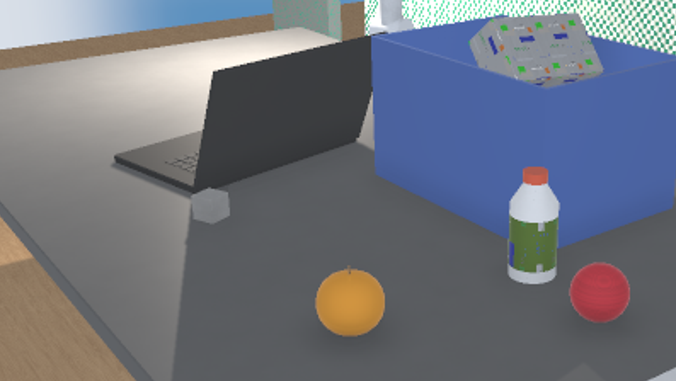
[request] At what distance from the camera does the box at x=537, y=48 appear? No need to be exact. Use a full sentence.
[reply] The box at x=537, y=48 sits 4 ft from the camera.
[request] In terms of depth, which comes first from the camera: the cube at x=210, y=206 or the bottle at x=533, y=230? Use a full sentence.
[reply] Checking the cube at x=210, y=206 against the bottle at x=533, y=230, the one with less depth is the bottle.
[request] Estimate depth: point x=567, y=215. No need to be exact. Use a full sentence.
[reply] The estimated depth of point x=567, y=215 from the camera is 4 ft.
